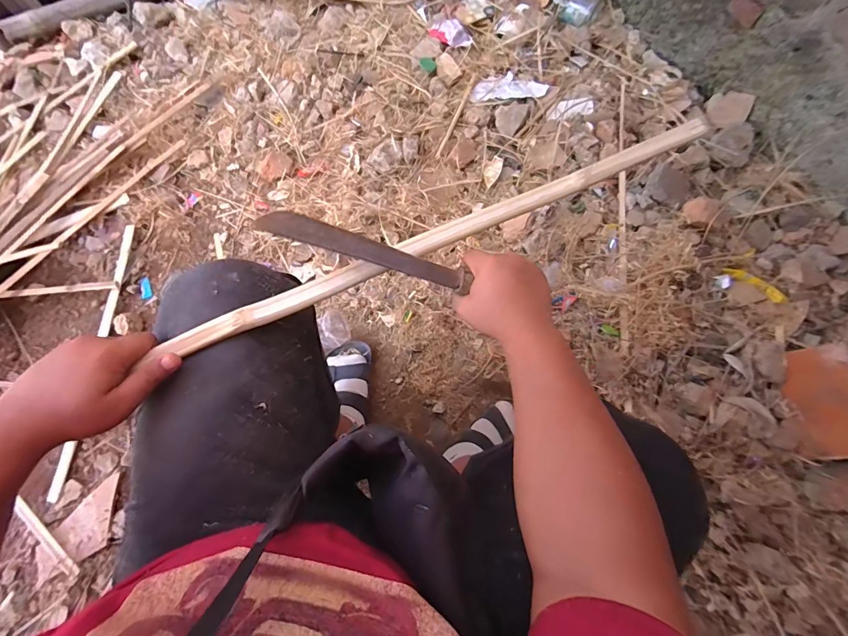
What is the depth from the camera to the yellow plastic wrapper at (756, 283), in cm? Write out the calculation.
Edge pixels: (727, 267), (786, 301)
Physical span across the line of sight ≈ 14.7 cm
Span in pixels = √((786 − 727)² + (301 − 267)²) = 68 px
Focal length ≈ 380 px
Distance = focal length × physical span / span in pixels = 380 × 14.7 / 68 = 82.1 cm
